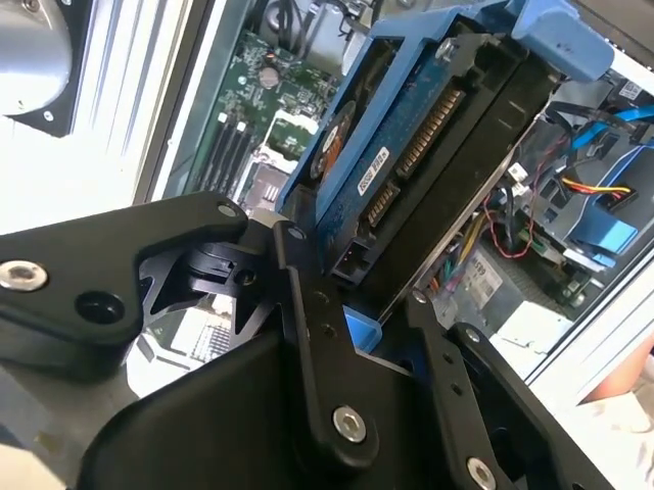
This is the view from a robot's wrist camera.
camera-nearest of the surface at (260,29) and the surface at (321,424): the surface at (321,424)
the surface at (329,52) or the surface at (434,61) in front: the surface at (434,61)
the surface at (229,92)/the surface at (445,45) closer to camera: the surface at (445,45)
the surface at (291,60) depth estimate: 42 centimeters
